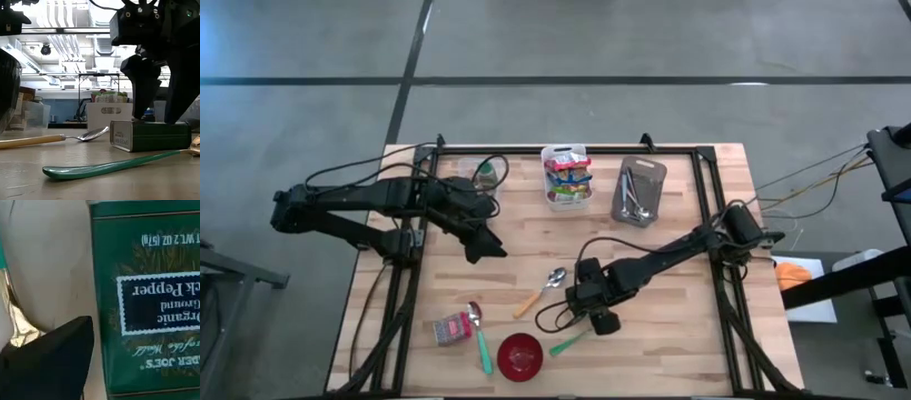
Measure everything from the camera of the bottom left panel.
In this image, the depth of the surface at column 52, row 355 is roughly 82 mm.
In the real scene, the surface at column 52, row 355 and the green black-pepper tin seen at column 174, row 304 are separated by 46 mm, point to point.
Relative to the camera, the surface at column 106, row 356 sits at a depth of 114 mm.
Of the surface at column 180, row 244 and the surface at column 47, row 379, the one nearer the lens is the surface at column 47, row 379.
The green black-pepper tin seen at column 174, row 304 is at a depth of 106 mm.
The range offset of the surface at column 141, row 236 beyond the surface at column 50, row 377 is 21 mm.
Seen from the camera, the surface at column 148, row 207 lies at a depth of 101 mm.
